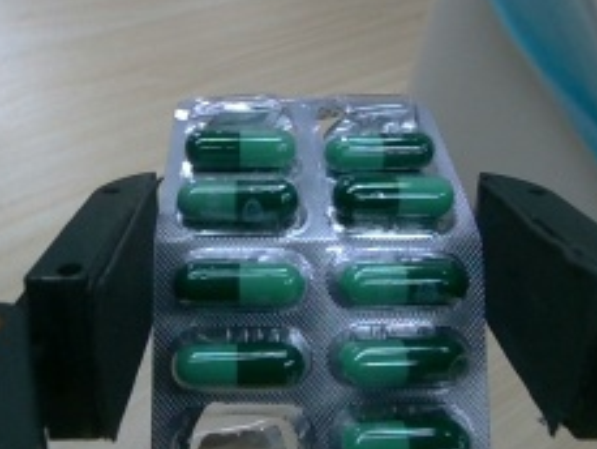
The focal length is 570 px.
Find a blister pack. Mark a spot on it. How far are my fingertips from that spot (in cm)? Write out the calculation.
Where the fingertips would meet: at (319, 210), depth ≈ 11.4 cm
Blister pack: at (319, 298), depth ≈ 8.9 cm
Ahead = object depth - fingertip depth = 8.9 - 11.4 = -2.5 cm
Right of the fingertips ≈ -0.2 cm
Down from the fingertips ≈ 1.2 cm
Total distance = sqrt(ahead^2 + right^2 + down^2) = sqrt((-2.5)^2 + (-0.2)^2 + 1.2^2) = 2.8 cm
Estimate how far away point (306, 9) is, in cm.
36.4
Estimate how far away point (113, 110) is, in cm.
28.2
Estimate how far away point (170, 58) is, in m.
0.315
